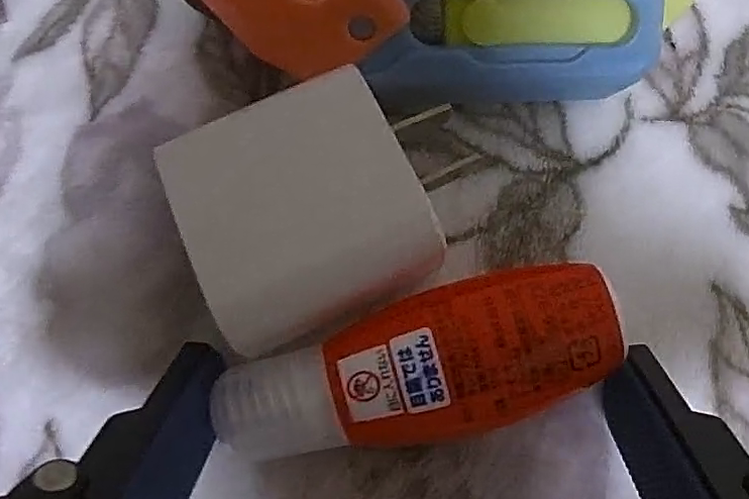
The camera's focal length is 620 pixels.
If a cursor that belongs on the white charger cube located at <288, 209> sat on the orange glue bottle located at <479, 352> instead, which way would it be off, left or right? right
If the wrist rolled 180 degrees so the camera is upside down, would the white charger cube located at <288, 209> show up to the left or right of the orange glue bottle located at <479, 352>? right
